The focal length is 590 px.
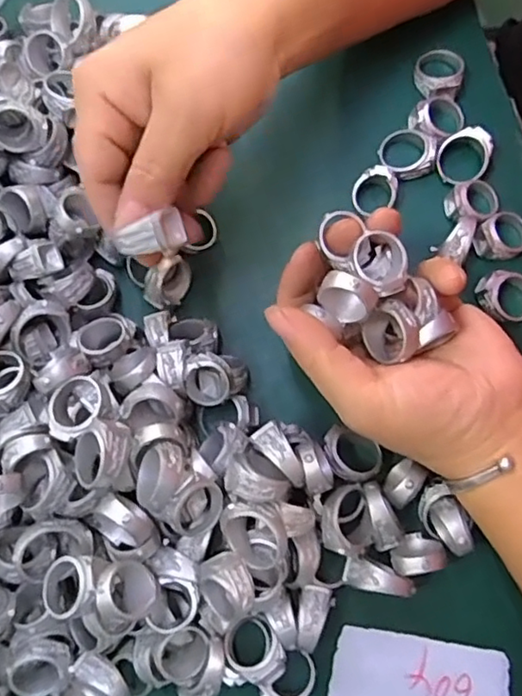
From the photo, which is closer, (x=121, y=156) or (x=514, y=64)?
(x=121, y=156)

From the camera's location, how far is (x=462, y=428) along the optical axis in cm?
23.2

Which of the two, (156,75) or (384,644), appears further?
(384,644)

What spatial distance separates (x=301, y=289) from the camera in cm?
25.3

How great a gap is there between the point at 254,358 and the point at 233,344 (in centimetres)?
1.4

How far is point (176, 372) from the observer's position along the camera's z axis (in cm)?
26.8

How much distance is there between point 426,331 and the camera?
24.2cm

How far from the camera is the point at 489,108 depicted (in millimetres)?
321

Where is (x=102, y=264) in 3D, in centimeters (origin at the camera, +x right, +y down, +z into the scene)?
(-8.3, -4.4, 31.2)

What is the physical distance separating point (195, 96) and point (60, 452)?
0.156m

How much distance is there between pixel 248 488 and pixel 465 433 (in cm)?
9.0

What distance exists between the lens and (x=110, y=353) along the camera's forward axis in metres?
0.278

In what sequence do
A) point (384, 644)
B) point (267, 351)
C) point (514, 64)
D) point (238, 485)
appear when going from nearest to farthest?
point (238, 485)
point (384, 644)
point (267, 351)
point (514, 64)

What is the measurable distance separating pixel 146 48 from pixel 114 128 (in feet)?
0.106

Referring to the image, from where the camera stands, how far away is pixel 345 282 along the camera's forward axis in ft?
0.755

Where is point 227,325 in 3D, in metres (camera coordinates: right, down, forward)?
(-0.017, -0.012, 0.312)

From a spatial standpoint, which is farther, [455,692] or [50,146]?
[50,146]

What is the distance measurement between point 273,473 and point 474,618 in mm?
123

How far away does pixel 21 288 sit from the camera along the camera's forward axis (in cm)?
28.5

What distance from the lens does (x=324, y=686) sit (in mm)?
270

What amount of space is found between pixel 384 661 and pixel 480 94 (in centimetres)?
29.4

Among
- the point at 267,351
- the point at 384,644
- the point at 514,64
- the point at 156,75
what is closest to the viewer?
the point at 156,75

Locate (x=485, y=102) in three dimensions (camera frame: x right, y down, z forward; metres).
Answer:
(0.124, -0.136, 0.321)
